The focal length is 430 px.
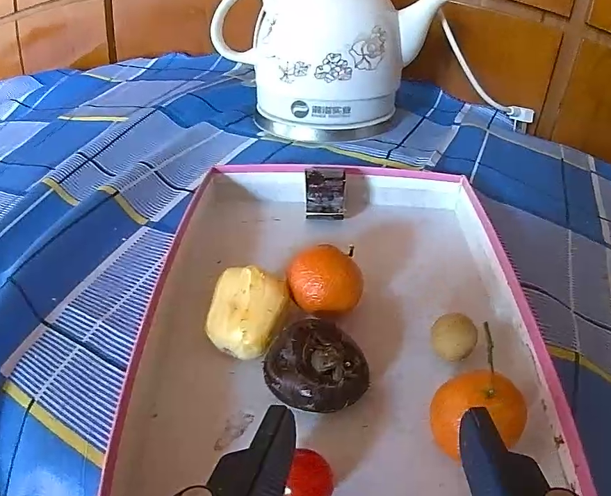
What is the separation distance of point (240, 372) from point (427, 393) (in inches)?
3.61

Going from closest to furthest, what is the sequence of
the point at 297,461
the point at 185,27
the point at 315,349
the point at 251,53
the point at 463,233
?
the point at 297,461, the point at 315,349, the point at 463,233, the point at 251,53, the point at 185,27

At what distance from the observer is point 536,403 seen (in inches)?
6.48

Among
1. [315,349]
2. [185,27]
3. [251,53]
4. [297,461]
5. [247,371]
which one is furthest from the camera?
[185,27]

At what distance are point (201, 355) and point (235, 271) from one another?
0.150ft

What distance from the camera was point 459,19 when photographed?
464 mm

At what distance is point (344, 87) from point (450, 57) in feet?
0.722

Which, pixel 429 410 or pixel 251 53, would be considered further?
pixel 251 53

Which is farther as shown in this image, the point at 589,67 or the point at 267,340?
the point at 589,67

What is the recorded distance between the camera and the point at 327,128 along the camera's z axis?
0.403m

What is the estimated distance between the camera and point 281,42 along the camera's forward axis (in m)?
0.369

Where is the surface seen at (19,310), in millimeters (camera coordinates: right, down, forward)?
(-178, 30, 218)

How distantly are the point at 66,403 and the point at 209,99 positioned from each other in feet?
1.261

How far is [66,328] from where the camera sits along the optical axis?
22.4cm

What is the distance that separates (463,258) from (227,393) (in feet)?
0.564

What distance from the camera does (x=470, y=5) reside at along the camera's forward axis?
0.447 m

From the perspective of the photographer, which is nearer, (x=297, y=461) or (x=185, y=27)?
(x=297, y=461)

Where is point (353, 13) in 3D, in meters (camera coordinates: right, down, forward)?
(0.035, -0.216, 0.348)

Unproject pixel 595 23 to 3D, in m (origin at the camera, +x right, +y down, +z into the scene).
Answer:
(0.331, -0.292, 0.379)

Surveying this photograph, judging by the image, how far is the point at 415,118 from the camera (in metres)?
0.474

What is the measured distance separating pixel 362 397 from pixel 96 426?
0.131 metres

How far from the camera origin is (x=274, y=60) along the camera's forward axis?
1.245ft

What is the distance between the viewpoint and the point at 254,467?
8.3 cm
